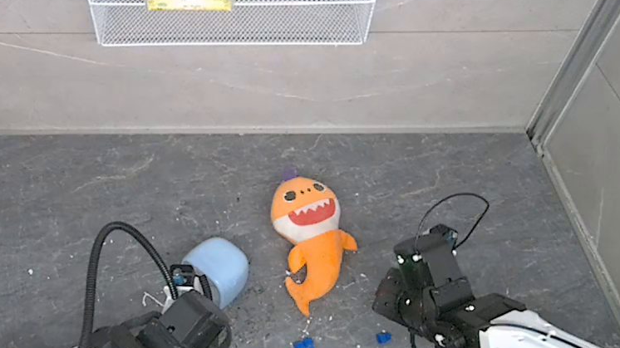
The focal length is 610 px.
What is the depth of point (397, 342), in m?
0.95
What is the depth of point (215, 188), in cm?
114.6
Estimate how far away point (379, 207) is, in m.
1.12
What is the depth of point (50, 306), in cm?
99.1
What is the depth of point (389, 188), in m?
1.15
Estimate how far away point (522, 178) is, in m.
1.17
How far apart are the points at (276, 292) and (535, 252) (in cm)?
46.6
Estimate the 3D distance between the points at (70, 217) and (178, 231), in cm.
20.1
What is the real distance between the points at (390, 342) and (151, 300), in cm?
38.6
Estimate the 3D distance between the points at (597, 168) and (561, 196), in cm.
10.7
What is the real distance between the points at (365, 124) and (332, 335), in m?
0.49
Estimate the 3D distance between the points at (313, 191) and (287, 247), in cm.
10.6
